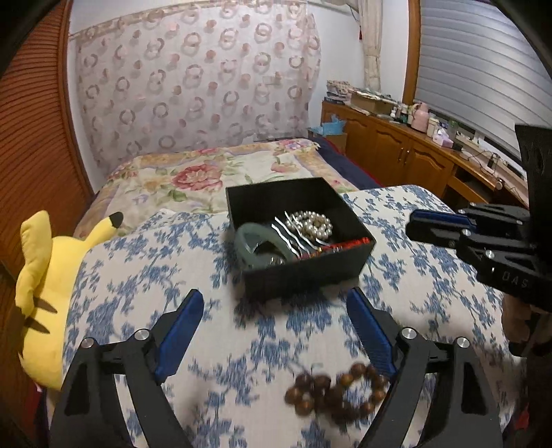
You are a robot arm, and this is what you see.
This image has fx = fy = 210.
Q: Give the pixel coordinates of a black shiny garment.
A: Not in the image.
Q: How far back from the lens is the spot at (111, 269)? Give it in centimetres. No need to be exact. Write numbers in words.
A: Twenty-one centimetres.
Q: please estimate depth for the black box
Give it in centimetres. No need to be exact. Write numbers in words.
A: Twenty centimetres.
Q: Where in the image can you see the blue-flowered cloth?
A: (138, 275)
